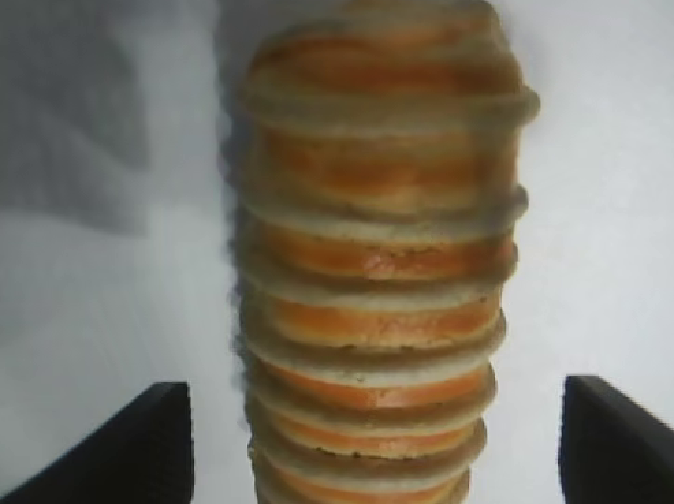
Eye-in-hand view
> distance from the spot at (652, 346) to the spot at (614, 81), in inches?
2.9 in
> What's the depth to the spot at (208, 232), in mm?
172 mm
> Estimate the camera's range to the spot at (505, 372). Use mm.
186 mm
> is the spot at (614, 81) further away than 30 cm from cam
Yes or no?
no
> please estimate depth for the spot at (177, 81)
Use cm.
15.8 cm
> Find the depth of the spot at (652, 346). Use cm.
18.6 cm
